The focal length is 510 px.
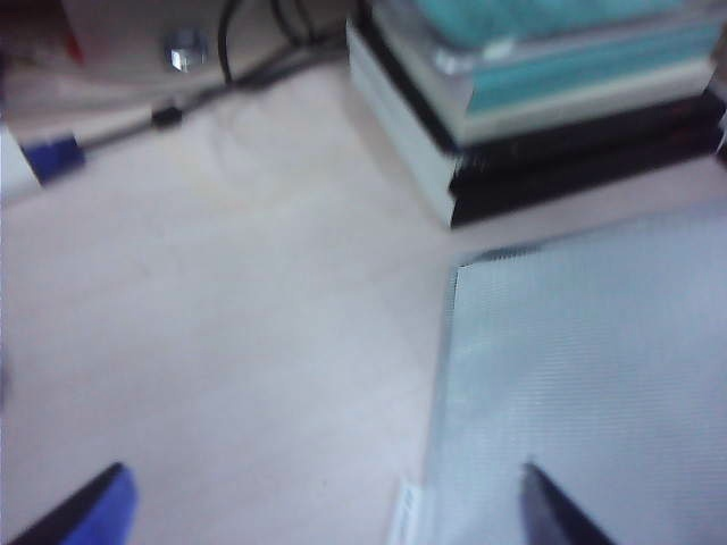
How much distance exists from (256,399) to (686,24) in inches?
17.63

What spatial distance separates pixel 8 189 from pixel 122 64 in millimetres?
169

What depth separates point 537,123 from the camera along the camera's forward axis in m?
0.405

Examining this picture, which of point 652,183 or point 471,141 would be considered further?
point 652,183

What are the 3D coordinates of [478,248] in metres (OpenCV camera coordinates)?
(0.081, -0.020, 0.397)

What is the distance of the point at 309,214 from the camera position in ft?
1.315

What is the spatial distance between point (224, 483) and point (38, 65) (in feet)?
1.379

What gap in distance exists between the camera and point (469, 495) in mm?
289

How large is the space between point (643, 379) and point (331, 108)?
1.117ft

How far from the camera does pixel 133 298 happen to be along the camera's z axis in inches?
13.48

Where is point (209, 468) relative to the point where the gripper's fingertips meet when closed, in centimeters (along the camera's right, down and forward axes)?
(-8.1, 6.9, 18.9)

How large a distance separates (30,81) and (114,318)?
27.1cm

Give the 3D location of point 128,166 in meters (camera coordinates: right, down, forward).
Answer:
(-0.194, -0.085, 0.411)

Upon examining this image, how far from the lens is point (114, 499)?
0.087 meters

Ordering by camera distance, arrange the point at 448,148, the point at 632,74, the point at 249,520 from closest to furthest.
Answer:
the point at 249,520
the point at 448,148
the point at 632,74

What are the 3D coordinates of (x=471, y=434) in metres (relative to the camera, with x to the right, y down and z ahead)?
(0.059, 0.096, 0.310)

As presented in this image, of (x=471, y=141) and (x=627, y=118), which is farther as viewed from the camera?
(x=627, y=118)

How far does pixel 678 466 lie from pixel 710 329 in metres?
0.114

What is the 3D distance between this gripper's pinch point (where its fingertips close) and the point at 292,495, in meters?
0.206

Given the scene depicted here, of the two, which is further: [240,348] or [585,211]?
[585,211]

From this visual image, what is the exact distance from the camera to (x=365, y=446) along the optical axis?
0.981ft

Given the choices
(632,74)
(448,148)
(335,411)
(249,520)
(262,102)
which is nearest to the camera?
(249,520)

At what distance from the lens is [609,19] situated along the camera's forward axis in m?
0.418

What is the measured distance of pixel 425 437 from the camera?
306 millimetres

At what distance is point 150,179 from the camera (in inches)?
15.95

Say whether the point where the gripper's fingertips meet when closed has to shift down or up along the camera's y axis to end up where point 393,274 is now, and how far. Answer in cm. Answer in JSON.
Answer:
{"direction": "up", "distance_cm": 3.8}

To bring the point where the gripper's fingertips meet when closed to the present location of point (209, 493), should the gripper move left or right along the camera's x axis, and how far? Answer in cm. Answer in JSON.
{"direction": "left", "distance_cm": 7.8}
